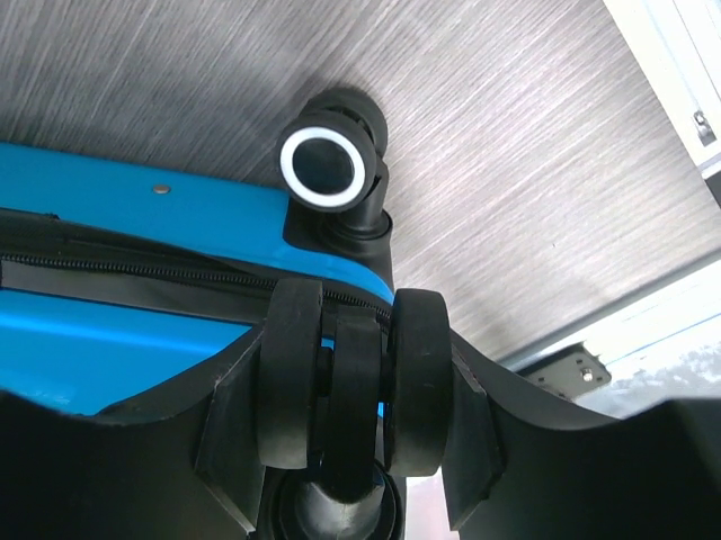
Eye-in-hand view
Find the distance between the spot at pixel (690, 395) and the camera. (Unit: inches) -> About 17.9 in
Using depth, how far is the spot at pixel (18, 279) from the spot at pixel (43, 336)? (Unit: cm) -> About 2.5 cm
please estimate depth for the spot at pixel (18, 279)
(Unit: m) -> About 0.168 m
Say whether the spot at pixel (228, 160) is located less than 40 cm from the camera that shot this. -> Yes
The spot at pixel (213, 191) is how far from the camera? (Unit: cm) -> About 26.8 cm
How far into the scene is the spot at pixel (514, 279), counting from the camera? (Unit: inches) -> About 13.8 in
